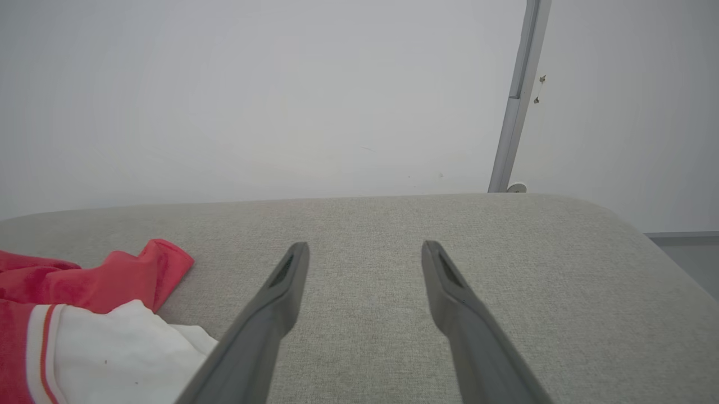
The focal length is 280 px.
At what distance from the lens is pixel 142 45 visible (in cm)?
45.1

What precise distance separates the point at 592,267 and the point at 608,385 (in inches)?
4.95

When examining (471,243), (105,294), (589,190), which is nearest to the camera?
(105,294)

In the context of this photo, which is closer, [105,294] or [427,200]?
[105,294]

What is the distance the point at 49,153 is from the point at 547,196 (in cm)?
94.1

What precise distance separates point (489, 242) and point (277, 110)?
41.7 cm

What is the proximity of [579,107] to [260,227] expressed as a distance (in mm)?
651

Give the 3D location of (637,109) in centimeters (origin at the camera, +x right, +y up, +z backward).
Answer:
(57.8, 19.3, -55.6)

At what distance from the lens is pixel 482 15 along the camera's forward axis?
1.430 ft

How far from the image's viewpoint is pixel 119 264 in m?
0.246

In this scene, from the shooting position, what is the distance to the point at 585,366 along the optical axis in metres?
0.200

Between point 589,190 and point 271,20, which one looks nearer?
point 271,20

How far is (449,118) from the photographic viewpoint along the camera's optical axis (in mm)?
519

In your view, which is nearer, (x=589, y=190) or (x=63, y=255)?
(x=63, y=255)

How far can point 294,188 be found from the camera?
23.56 inches

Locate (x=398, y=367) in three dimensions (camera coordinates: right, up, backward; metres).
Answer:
(0.029, -0.124, -0.208)

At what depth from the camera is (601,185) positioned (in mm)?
652

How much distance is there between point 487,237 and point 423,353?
0.545ft

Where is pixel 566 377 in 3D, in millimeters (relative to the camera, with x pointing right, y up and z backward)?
(149, -127, -195)

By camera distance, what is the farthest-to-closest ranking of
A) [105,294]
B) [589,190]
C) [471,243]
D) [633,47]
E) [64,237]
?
[589,190] > [633,47] > [64,237] > [471,243] > [105,294]

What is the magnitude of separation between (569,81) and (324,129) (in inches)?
19.01

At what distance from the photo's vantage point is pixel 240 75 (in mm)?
480

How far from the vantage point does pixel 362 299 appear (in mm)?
258
